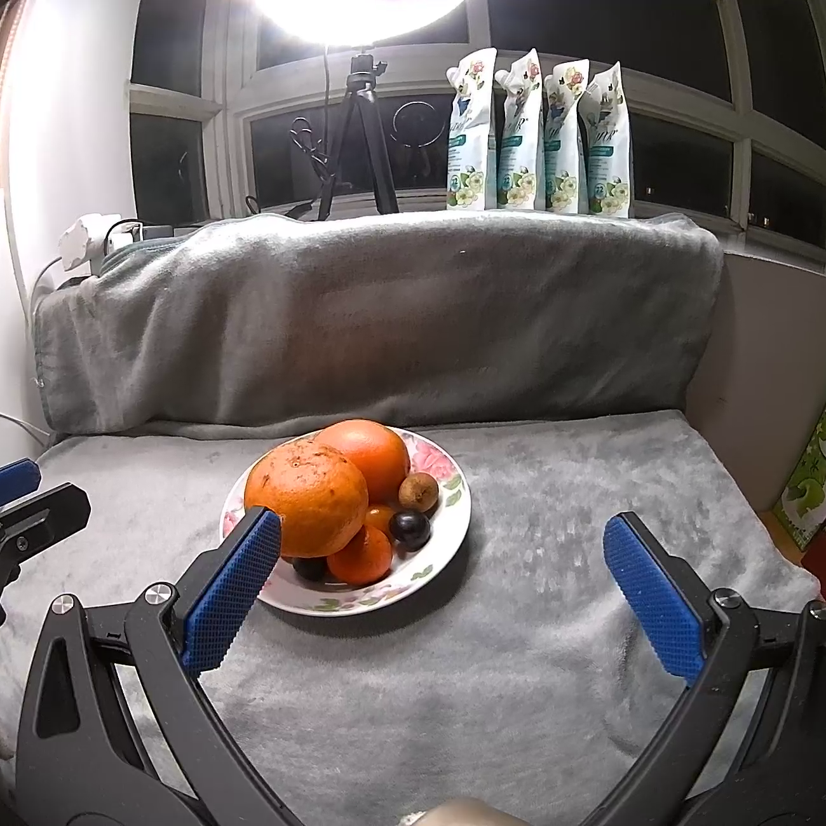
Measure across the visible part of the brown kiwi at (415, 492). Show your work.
True size ≈ 2.8 cm
Edge pixels: (398, 492), (438, 492)
Size in pixels = 438 - 398 = 40 px
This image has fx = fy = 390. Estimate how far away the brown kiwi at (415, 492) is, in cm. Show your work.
Depth = focal length × true size / size in pixels = 390 × 2.8 / 40 = 27.3 cm
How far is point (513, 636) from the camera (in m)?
0.195
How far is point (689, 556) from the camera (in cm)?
22.4
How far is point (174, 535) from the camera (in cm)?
25.8
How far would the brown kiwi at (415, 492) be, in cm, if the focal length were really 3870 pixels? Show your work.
Depth = focal length × true size / size in pixels = 3870 × 2.8 / 40 = 270.9 cm
